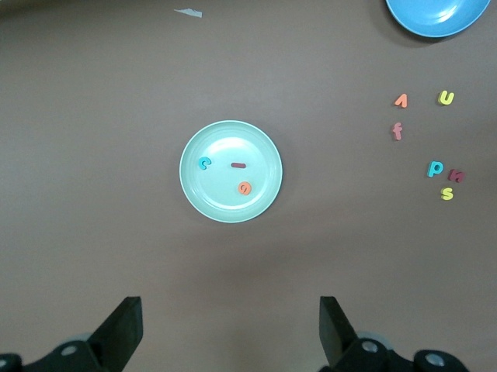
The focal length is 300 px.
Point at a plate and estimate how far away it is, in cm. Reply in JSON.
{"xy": [230, 164], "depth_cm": 59.3}
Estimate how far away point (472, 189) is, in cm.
59.7
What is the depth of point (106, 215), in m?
0.61
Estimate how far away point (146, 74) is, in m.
0.58
